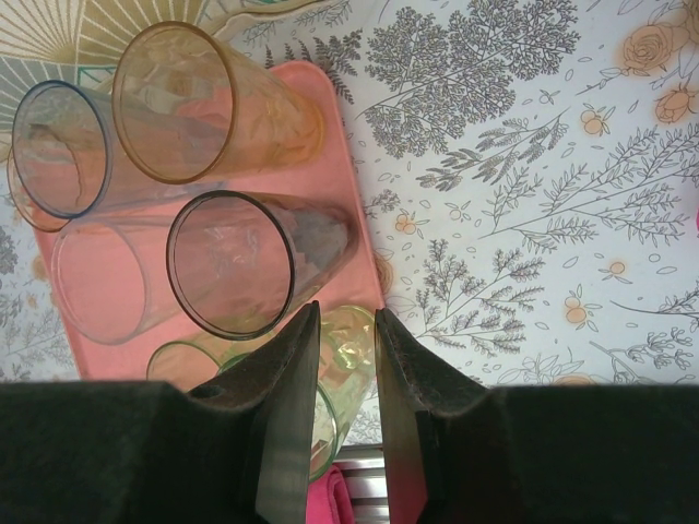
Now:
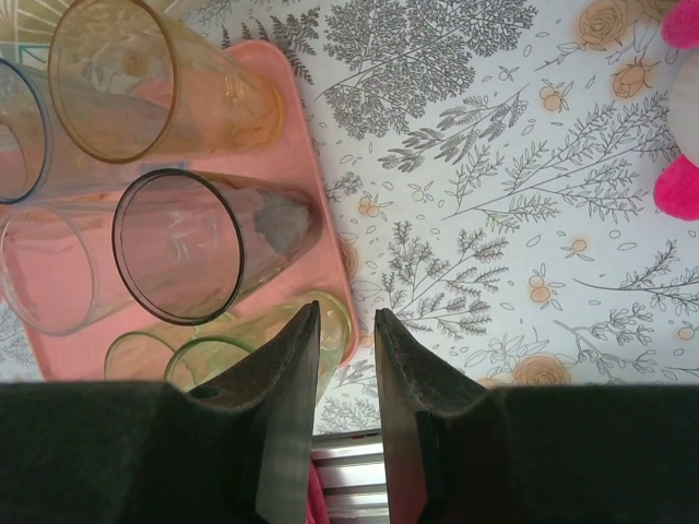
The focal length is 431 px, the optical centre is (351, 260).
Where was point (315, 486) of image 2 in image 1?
[342, 496]
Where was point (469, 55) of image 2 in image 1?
[509, 78]
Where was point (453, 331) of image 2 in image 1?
[487, 348]
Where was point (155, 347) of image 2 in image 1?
[193, 356]
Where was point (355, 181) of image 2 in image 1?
[392, 199]
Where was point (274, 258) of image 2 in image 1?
[318, 276]
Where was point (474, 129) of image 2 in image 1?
[513, 151]
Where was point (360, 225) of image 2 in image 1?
[397, 241]
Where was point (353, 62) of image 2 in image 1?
[393, 83]
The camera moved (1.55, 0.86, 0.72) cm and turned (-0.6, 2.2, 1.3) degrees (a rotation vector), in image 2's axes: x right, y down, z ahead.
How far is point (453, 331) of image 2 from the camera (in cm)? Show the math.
Same point in image 1: (487, 348)
Lens distortion: small
Without the rotation = (487, 348) rotated by (0.6, -2.2, -1.3) degrees = (471, 339)
Parallax in x = 471 - 453 = 18 px
Pixels from centre = 471 - 351 = 120 px
Depth = (focal length × move right - pixels from centre × move ahead) / parallax = (431 × 1.55 - 120 × 0.72) / 18 = (668.05 - 86.4) / 18 = 581.65 / 18 = 32.3 cm
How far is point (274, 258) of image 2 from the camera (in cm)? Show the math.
Same point in image 1: (318, 276)
Lens distortion: small
Without the rotation = (318, 276) rotated by (0.6, -2.2, -1.3) degrees = (302, 272)
Parallax in x = 302 - 274 = 28 px
Pixels from centre = 302 - 351 = -49 px
Depth = (focal length × move right - pixels from centre × move ahead) / parallax = (431 × 1.55 - (-49) × 0.72) / 28 = (668.05 - (-35.28)) / 28 = 703.33 / 28 = 25.1 cm
